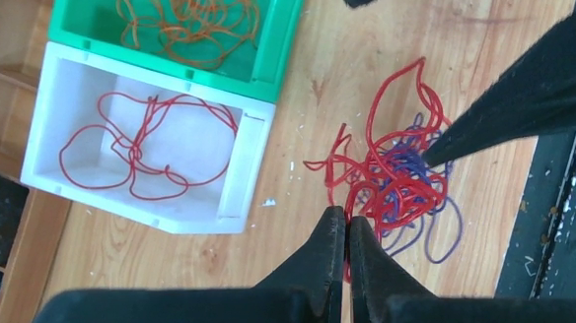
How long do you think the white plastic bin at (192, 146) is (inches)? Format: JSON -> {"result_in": 7.4}
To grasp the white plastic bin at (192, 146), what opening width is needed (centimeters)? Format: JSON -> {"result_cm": 11.9}
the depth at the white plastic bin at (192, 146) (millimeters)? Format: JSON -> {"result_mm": 411}
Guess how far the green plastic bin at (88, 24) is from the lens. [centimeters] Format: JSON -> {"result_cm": 35.7}
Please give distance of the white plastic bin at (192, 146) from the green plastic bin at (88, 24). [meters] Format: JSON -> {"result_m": 0.134}
